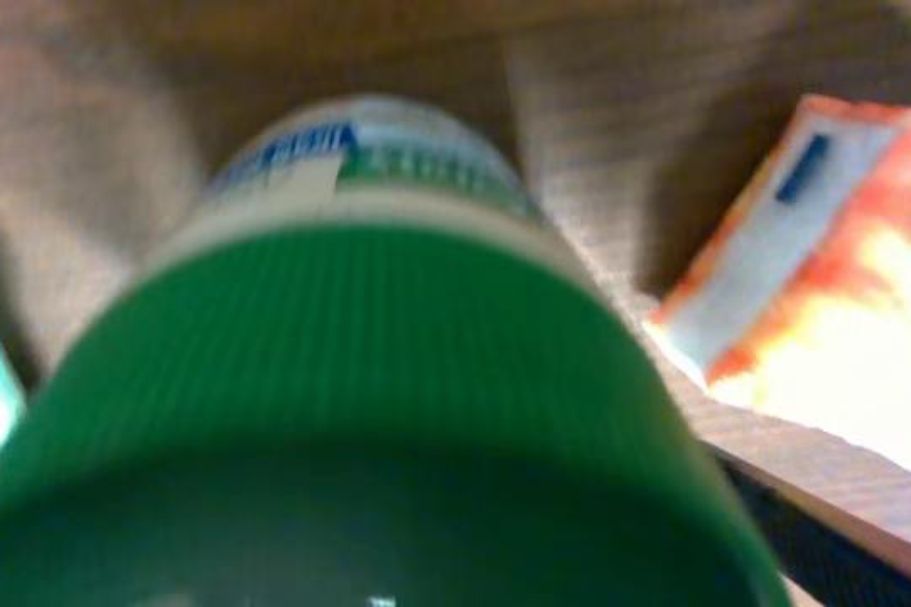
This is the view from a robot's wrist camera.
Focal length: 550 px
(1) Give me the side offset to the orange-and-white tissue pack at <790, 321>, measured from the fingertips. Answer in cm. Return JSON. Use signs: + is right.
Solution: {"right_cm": 6.7}
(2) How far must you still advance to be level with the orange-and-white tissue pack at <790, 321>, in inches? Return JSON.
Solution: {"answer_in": 0.3}
